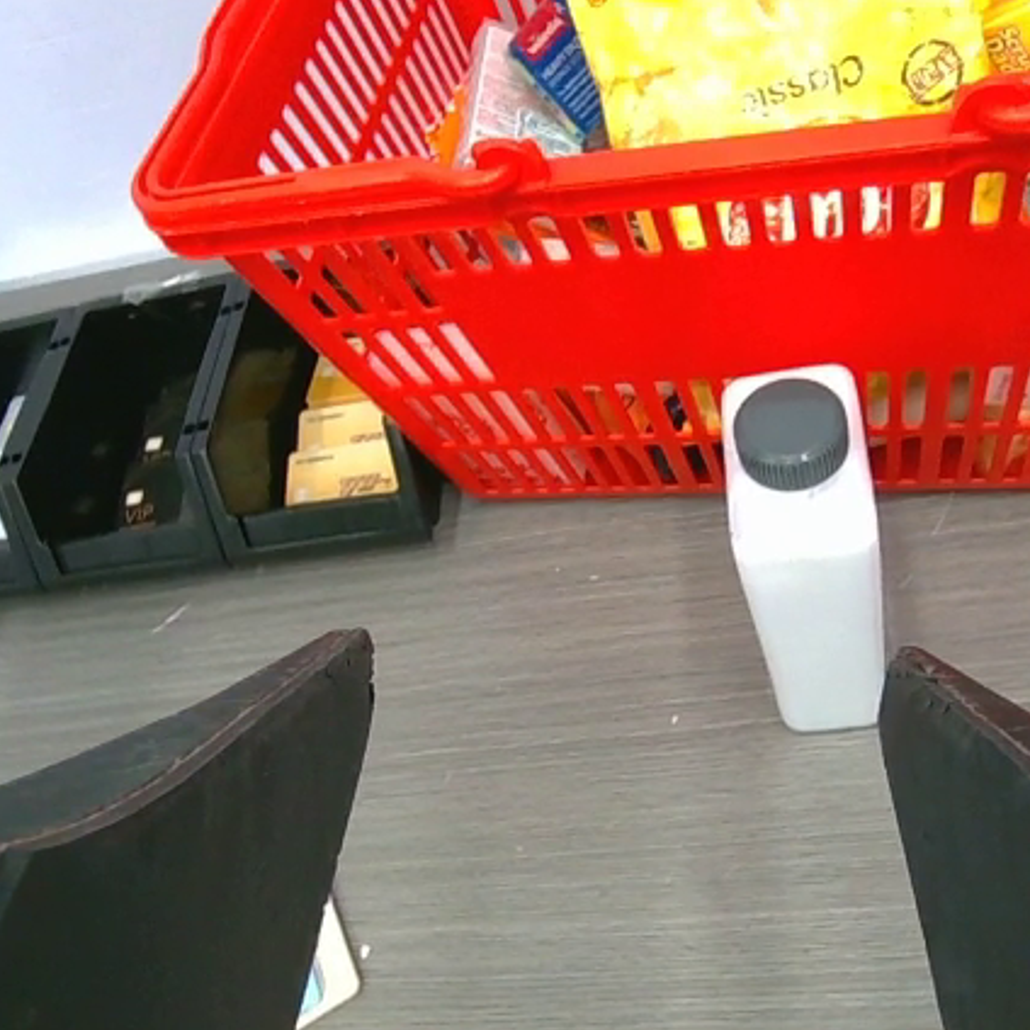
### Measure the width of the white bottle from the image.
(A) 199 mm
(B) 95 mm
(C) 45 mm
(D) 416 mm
C

